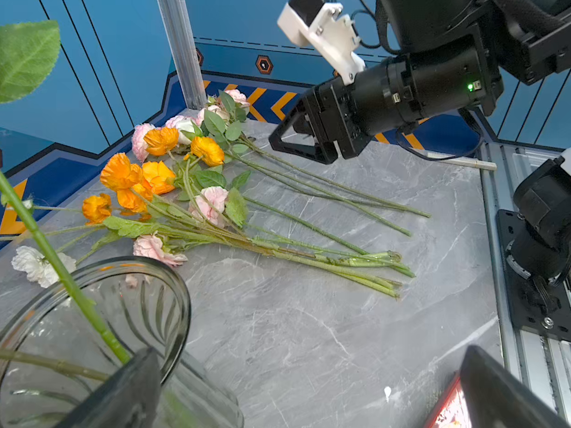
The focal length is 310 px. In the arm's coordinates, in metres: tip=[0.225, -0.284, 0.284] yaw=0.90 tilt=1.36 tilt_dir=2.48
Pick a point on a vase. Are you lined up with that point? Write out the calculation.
Vase: pixel (23, 396)
Spot straight below the gripper: below the picture
Error right in the picture ≈ -0.145 m
Error up in the picture ≈ 0.020 m
Picture right, in the arm's axes = (cos(yaw), sin(yaw)) = (cos(0.90), sin(0.90)) = (0.622, 0.783)
Picture up, in the arm's axes = (-sin(yaw), cos(yaw)) = (-0.783, 0.622)
Move = error right · picture right + error up · picture up = -0.145 · (0.622, 0.783) + 0.020 · (-0.783, 0.622) = (-0.106, -0.101) m
New position = tip + move = (0.225, -0.284) + (-0.106, -0.101) = (0.119, -0.385) m
Distance to move = √((-0.106)² + (-0.101)²) = 0.146 m
Lined up (within 0.02 m)? 0.146 ≥ 0.02, so no
